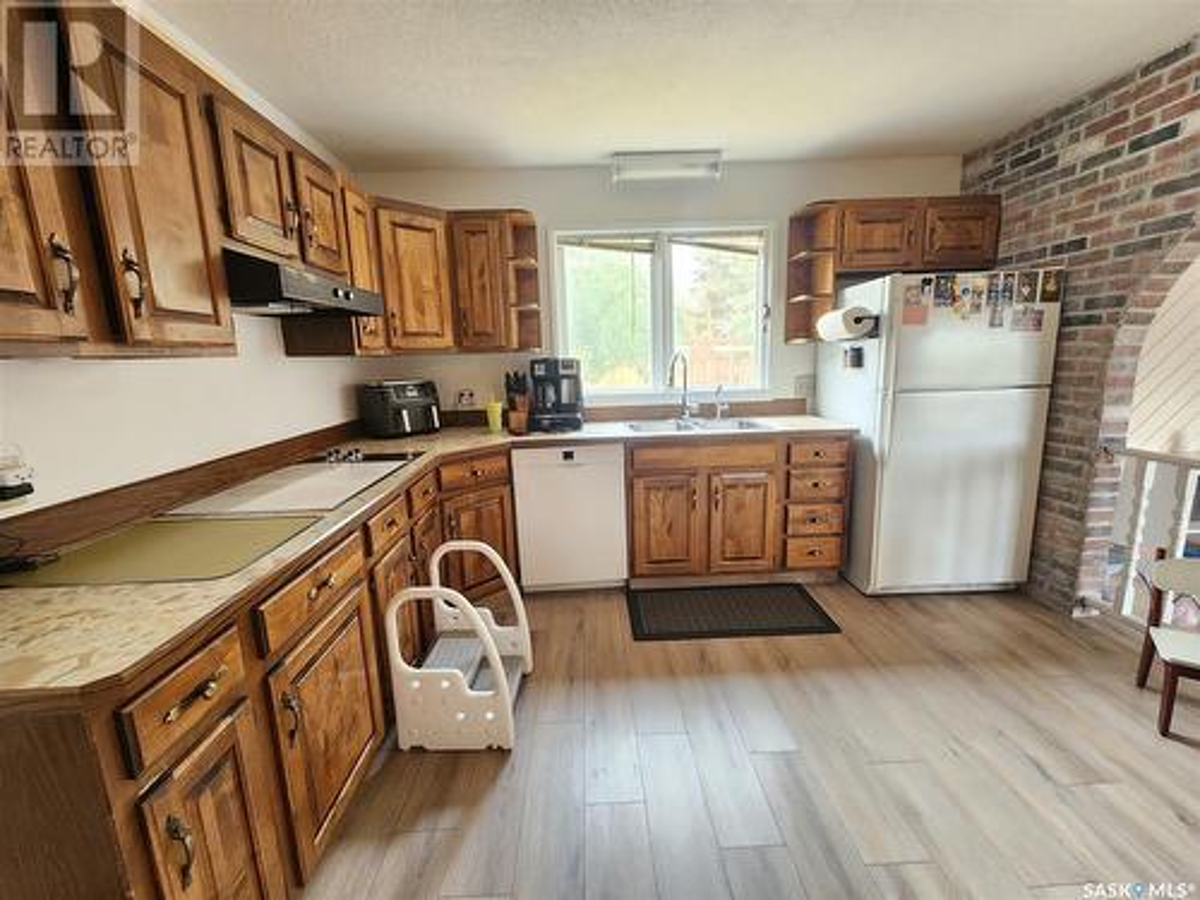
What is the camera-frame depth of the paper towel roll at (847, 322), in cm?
255.3
